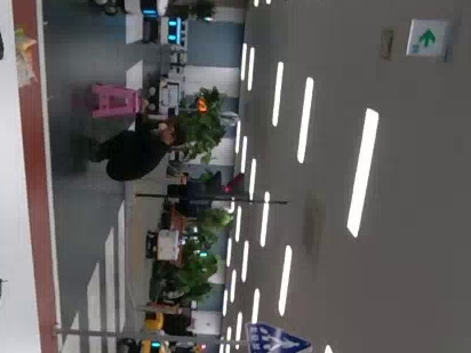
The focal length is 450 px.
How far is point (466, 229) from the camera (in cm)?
270.2
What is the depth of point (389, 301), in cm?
372.8
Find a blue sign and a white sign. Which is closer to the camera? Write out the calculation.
Blue sign: at (272, 346), depth ≈ 346.8 cm
White sign: at (426, 38), depth ≈ 290.4 cm
Comparison: 290.4 < 346.8
Closer: white sign
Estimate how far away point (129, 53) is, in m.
6.82
